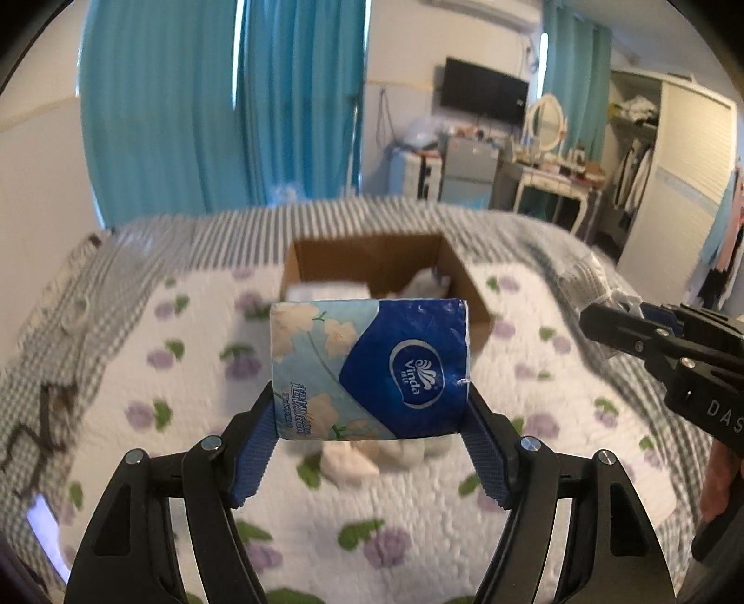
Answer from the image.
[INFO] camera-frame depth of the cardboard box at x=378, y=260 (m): 0.414
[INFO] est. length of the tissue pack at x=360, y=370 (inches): 2.8
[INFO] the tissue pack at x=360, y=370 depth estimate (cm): 9.5
